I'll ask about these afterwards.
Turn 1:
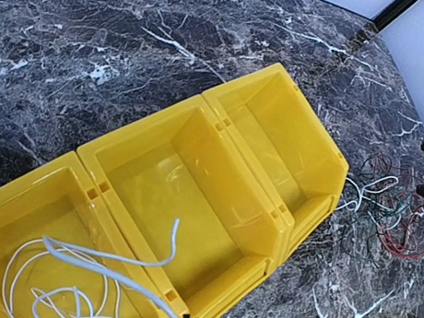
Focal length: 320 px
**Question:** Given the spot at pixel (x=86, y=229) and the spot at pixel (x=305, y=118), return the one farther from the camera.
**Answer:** spot at pixel (x=305, y=118)

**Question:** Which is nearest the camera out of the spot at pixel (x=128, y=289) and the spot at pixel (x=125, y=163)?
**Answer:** spot at pixel (x=128, y=289)

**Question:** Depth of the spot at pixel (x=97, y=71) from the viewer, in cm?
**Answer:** 32.6

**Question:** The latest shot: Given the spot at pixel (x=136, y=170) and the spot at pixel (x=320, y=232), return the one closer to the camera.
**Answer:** spot at pixel (x=136, y=170)

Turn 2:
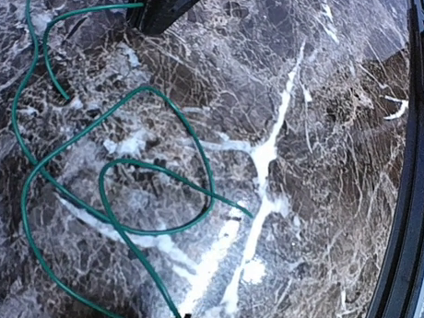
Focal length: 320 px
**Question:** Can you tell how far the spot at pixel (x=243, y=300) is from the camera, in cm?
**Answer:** 13.4

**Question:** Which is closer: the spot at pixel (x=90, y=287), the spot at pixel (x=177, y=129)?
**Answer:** spot at pixel (x=90, y=287)

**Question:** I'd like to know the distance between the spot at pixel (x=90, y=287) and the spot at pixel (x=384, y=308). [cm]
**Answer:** 17.8

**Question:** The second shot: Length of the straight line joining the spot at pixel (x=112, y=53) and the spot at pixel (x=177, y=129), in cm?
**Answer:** 4.9

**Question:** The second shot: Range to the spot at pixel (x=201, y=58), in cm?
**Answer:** 16.3

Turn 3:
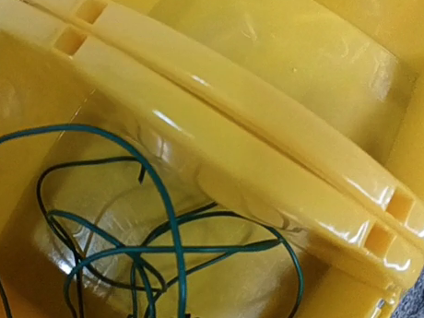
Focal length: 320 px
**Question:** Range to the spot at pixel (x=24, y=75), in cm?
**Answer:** 8.8

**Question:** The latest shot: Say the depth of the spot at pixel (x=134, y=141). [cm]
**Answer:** 13.9

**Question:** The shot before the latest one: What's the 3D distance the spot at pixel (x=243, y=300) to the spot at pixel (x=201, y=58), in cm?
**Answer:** 12.2

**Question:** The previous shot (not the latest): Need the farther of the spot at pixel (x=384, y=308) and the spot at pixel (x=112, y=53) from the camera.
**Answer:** spot at pixel (x=384, y=308)

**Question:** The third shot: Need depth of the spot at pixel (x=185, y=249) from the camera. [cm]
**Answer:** 13.4

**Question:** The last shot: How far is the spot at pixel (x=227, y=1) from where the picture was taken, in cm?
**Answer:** 15.4

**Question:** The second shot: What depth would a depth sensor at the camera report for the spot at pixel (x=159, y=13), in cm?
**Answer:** 12.1

